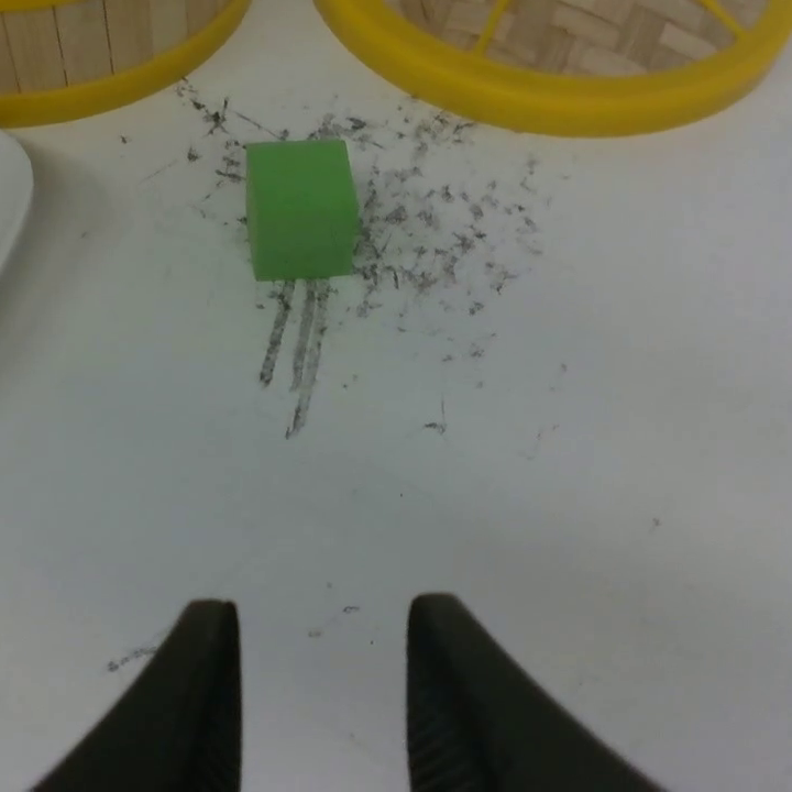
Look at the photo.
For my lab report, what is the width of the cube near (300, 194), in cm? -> 3.7 centimetres
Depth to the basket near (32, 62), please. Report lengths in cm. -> 36.8 centimetres
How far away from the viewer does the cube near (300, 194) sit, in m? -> 0.332 metres
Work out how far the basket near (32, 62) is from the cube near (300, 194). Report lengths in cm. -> 11.9 centimetres
